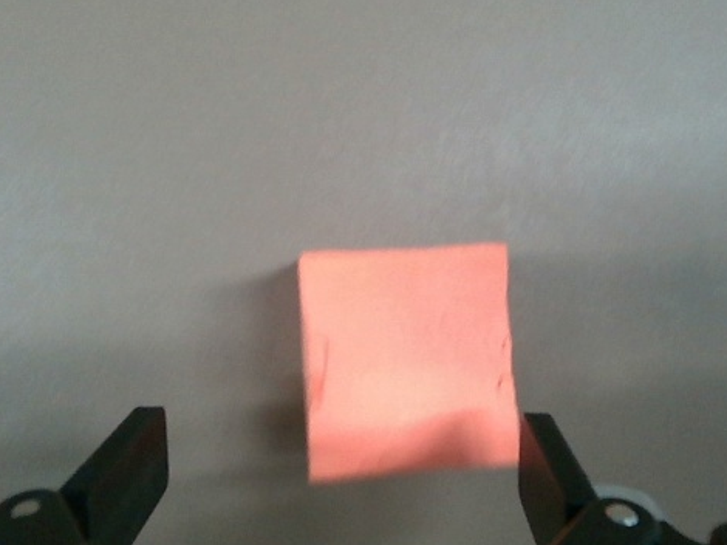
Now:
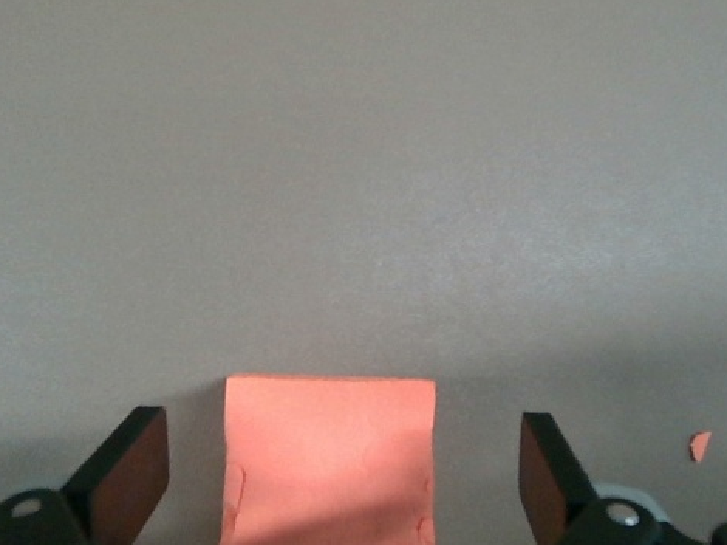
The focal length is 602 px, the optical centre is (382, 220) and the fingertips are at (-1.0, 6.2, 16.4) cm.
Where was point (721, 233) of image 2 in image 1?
out of view
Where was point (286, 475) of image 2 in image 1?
[368, 341]
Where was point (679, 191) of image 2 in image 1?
out of view
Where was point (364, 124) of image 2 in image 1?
out of view
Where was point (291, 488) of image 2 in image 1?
[373, 354]
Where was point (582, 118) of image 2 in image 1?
out of view
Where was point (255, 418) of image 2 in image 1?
[332, 289]
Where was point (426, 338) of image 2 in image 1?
[491, 213]
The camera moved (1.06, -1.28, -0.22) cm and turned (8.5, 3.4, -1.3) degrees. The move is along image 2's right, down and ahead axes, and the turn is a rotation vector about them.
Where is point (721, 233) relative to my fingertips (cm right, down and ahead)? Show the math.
Match in image 1: out of view, so can't triangulate
Estimated depth ≈ 26.3 cm
Right of the camera ≈ 15.0 cm
Down from the camera ≈ 0.6 cm
From the fingertips = (right, down, depth) - fingertips = (15.0, 0.6, 26.3) - (-1.0, 6.2, 16.4) = (16.0, -5.6, 9.9) cm
Is that point where the fingertips would close? no
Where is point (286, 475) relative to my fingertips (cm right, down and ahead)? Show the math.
Match in image 1: (368, 341)
Lens distortion: small
Corrected for the turn = (368, 341) rotated by (-8.5, -3.4, 1.3) degrees = (327, 437)
Disparity in x = 327 - 286 = 41 px
Pixels from centre = 327 - 382 = -55 px
Depth = (focal length × move right - pixels from centre × move ahead) / disparity = (602 × 1.06 - (-55) × (-0.22)) / 41 = (638.12 - 12.1) / 41 = 626.02 / 41 = 15.3 cm
Right of the camera = (x - centre x) × depth / focal length = (286 - 382) × 15.3 / 602 = -2.4 cm
Down from the camera = (y - centre y) × depth / focal length = (475 - 220) × 15.3 / 602 = 6.5 cm
From the fingertips = (right, down, depth) - fingertips = (-2.4, 6.5, 15.3) - (-1.0, 6.2, 16.4) = (-1.4, 0.3, -1.1) cm
Is that point where the fingertips would close? yes
